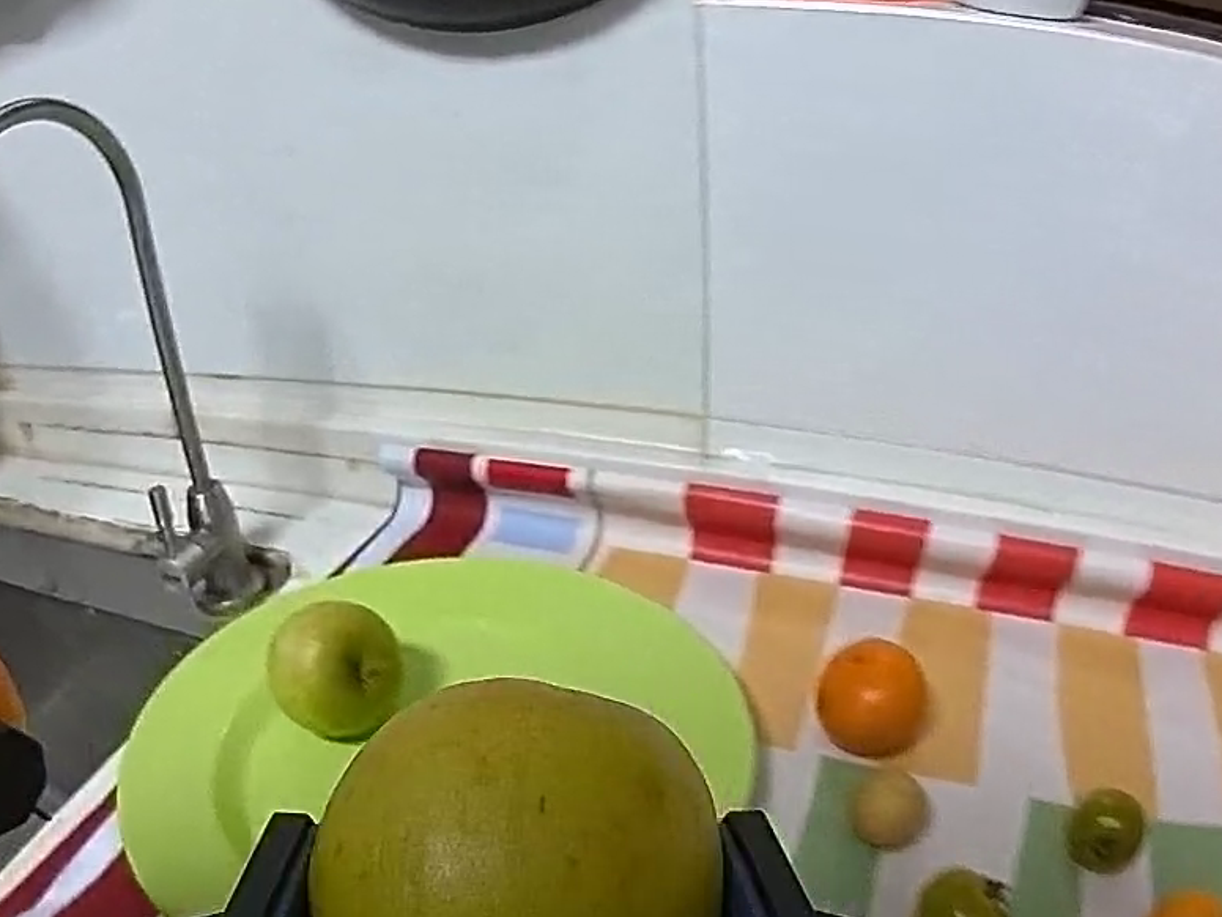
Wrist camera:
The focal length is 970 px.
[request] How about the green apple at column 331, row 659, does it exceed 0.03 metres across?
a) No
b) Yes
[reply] b) Yes
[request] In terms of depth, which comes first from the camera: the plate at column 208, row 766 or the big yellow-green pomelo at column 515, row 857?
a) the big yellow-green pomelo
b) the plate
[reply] a) the big yellow-green pomelo
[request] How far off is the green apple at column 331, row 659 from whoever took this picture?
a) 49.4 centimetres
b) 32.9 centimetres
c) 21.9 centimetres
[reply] b) 32.9 centimetres
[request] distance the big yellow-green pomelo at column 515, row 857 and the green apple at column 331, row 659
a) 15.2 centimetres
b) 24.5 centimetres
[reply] b) 24.5 centimetres
